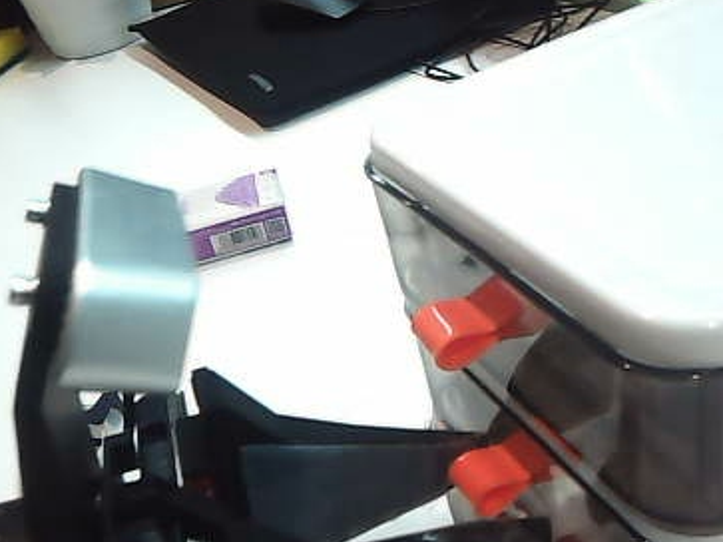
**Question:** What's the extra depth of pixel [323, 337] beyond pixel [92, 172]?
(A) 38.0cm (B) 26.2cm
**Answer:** (B)

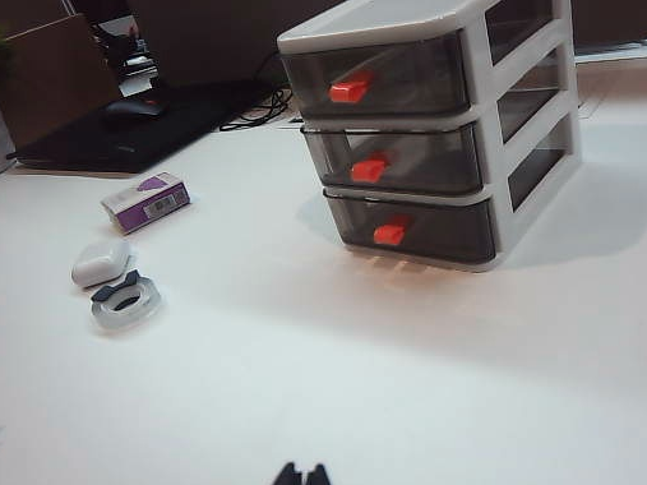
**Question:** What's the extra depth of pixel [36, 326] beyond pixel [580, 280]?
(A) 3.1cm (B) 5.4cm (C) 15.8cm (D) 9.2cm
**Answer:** (C)

